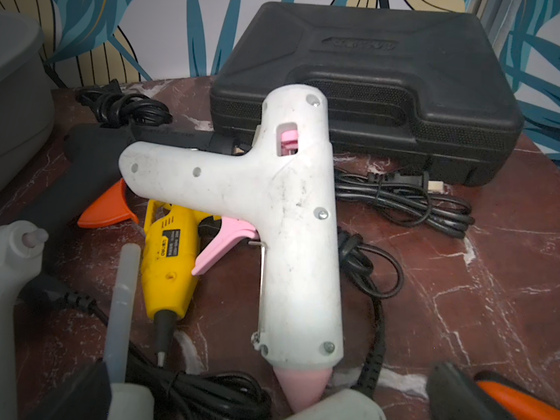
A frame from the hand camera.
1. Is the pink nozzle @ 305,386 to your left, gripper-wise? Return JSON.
{"answer": false}
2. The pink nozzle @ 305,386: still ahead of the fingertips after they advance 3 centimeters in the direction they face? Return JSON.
{"answer": true}
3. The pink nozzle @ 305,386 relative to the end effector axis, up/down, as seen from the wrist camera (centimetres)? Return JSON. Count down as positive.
{"down_cm": 7.0}
